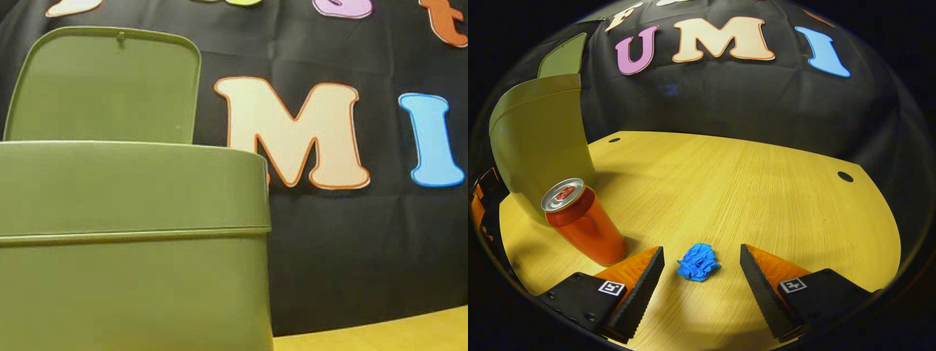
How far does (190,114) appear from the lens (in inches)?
13.32

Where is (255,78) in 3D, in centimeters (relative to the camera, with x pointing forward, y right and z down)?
(78.8, 3.6, -24.8)

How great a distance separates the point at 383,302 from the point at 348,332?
0.13m

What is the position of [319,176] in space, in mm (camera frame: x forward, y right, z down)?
(748, 181, 2)

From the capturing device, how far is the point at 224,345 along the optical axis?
145 mm

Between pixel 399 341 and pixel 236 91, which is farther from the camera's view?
pixel 236 91

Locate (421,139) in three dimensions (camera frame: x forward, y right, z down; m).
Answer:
(0.795, 0.454, -0.115)

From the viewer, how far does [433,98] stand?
830 mm

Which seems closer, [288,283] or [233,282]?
[233,282]

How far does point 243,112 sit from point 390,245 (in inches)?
18.60

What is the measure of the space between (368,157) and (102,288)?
28.99 inches

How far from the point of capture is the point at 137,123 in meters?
0.33

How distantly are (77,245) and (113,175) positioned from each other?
0.112 ft

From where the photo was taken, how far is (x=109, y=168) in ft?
0.47

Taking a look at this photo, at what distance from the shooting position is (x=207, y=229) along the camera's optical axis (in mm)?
150

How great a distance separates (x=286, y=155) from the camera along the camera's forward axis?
0.75 m

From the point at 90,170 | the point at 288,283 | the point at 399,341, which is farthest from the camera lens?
the point at 288,283

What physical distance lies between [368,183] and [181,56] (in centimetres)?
56.7

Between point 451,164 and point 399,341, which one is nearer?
point 399,341

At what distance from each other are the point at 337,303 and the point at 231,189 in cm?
65.5

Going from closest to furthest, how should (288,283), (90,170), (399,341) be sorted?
(90,170) → (399,341) → (288,283)

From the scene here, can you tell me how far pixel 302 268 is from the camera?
707 mm

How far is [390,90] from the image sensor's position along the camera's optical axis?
818 mm
